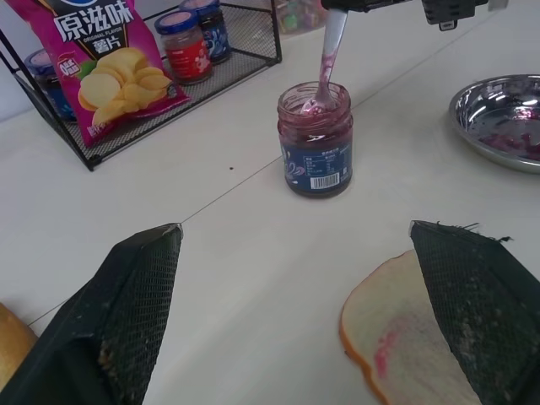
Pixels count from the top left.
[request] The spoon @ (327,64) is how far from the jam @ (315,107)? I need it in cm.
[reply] I get 3.5 cm.
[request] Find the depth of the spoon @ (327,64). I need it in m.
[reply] The depth is 0.244 m.
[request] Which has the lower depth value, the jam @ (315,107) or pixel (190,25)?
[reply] The jam @ (315,107) is nearer.
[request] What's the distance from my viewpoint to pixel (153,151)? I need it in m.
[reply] Depth: 0.375 m.
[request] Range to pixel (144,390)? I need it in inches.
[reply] The depth is 2.8 in.
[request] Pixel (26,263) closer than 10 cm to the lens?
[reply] no
